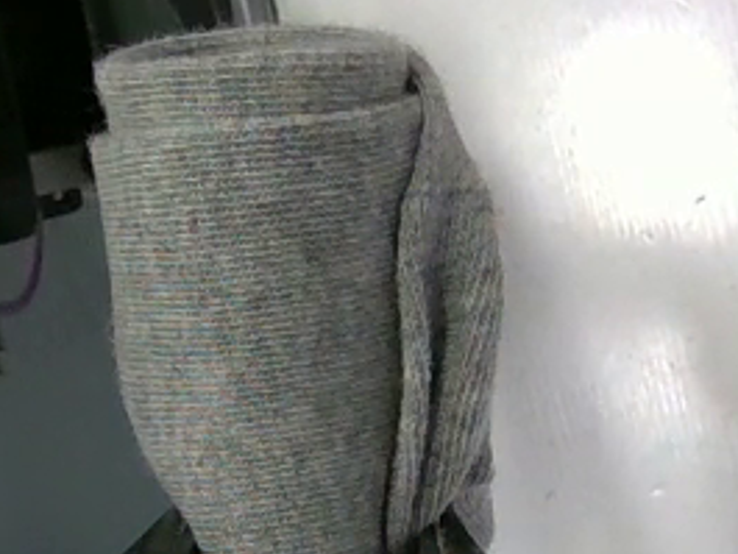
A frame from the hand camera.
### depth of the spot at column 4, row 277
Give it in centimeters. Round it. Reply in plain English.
The estimated depth of the spot at column 4, row 277 from the camera is 63 centimeters.

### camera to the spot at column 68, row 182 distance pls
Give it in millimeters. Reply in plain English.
Measured from the camera, the spot at column 68, row 182 is 239 millimeters away.

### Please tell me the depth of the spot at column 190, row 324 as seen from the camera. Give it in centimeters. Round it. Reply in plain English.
The range from the camera to the spot at column 190, row 324 is 12 centimeters.

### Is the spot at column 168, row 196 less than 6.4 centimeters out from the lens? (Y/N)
N.

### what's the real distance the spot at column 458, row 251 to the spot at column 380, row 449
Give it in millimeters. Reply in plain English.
The spot at column 458, row 251 and the spot at column 380, row 449 are 25 millimeters apart.

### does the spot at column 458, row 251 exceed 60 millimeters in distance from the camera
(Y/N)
Y.

